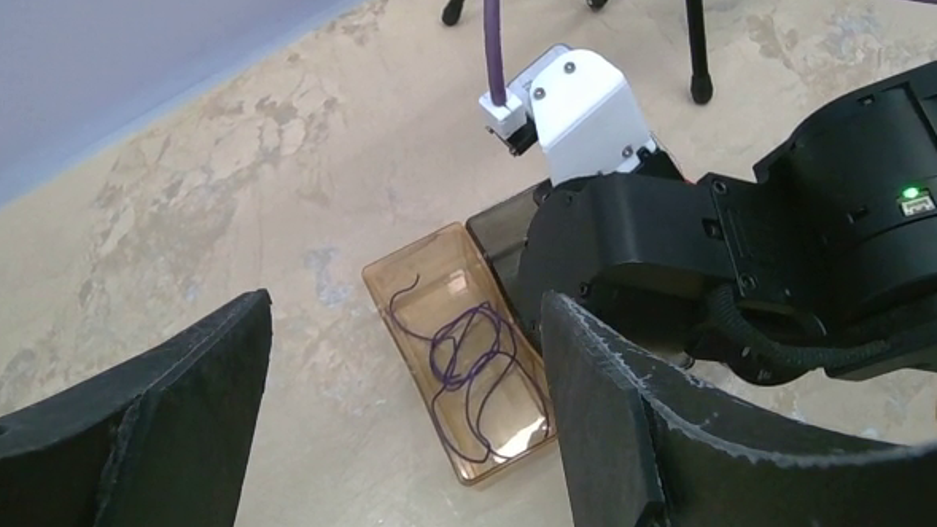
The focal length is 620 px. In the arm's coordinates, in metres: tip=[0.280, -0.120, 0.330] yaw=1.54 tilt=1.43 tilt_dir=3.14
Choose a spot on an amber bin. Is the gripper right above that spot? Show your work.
Amber bin: pixel (447, 266)
Where the gripper would land: (487, 498)
Gap right in the picture: about -0.024 m
Gap up in the picture: about 0.171 m
Picture right, in the arm's axes = (cos(yaw), sin(yaw)) = (cos(1.54), sin(1.54)) = (0.031, 1.000)
Picture up, in the arm's axes = (-sin(yaw), cos(yaw)) = (-1.000, 0.031)
Move = gap right * picture right + gap up * picture up = -0.024 * (0.031, 1.000) + 0.171 * (-1.000, 0.031) = (-0.172, -0.019) m
New position = tip + move = (0.280, -0.120) + (-0.172, -0.019) = (0.108, -0.139) m
Length of the move = sqrt((-0.172)^2 + (-0.019)^2) = 0.173 m
Lined up (within 0.02 m)? 0.173 >= 0.02, so no
